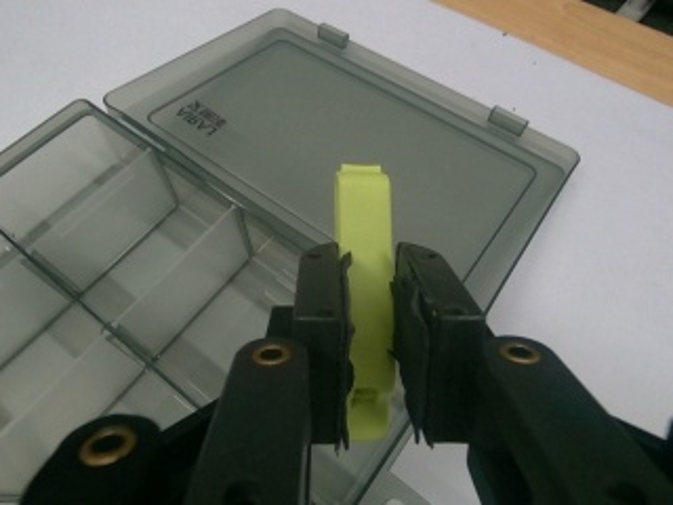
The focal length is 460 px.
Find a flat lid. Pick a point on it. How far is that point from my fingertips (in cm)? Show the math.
Where the fingertips would meet: at (363, 287), depth ≈ 11.2 cm
Flat lid: at (303, 127), depth ≈ 24.4 cm
Ahead = object depth - fingertip depth = 24.4 - 11.2 = 13.2 cm
Right of the fingertips ≈ -2.1 cm
Down from the fingertips ≈ -7.6 cm
Straight-line distance = sqrt(ahead^2 + right^2 + down^2) = sqrt(13.2^2 + (-2.1)^2 + (-7.6)^2) = 15.4 cm
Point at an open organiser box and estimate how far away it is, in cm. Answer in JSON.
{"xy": [91, 274], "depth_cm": 20.2}
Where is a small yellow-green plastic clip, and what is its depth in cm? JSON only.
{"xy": [366, 243], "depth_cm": 9.5}
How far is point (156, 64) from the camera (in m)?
0.28
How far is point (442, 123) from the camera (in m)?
0.24
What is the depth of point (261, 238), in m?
0.20
